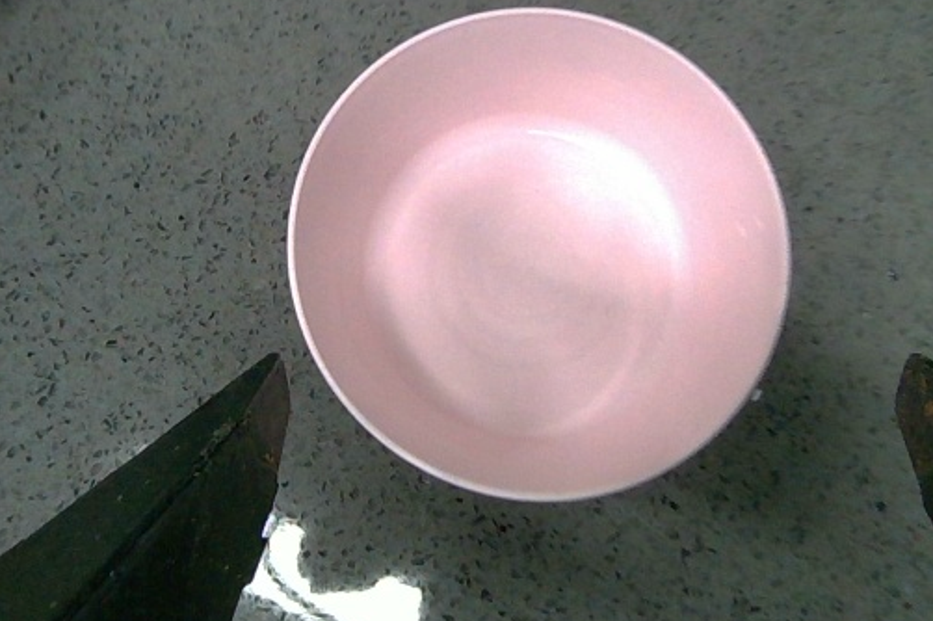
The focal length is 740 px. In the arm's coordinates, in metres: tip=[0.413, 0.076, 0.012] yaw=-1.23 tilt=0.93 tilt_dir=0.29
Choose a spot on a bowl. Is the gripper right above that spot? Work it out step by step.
Bowl: at (541, 250)
Spot straight below the gripper: (520, 444)
Error right in the picture ≈ 0.006 m
Error up in the picture ≈ 0.055 m
Picture right, in the arm's axes = (cos(yaw), sin(yaw)) = (cos(-1.23), sin(-1.23)) = (0.334, -0.942)
Picture up, in the arm's axes = (-sin(yaw), cos(yaw)) = (0.942, 0.334)
Move = error right × picture right + error up × picture up = 0.006 × (0.334, -0.942) + 0.055 × (0.942, 0.334) = (0.054, 0.013) m
New position = tip + move = (0.413, 0.076) + (0.054, 0.013) = (0.467, 0.089) m
Distance to move = √(0.054² + 0.013²) = 0.056 m
Lined up (within 0.02 m)? 0.056 ≥ 0.02, so no
